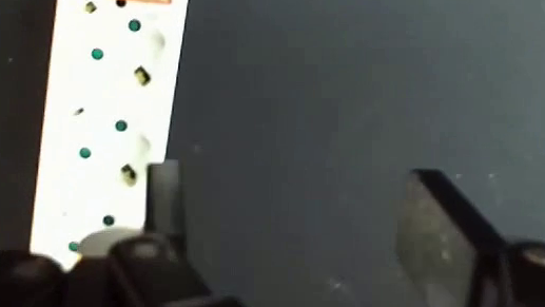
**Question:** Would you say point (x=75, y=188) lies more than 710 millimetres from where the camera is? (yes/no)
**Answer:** No.

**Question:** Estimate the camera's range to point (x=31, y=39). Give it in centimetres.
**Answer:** 32 centimetres, roughly.

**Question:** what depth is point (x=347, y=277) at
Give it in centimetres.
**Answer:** It's about 39 centimetres away.

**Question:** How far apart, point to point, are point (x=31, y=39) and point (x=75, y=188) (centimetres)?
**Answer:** roughly 7 centimetres

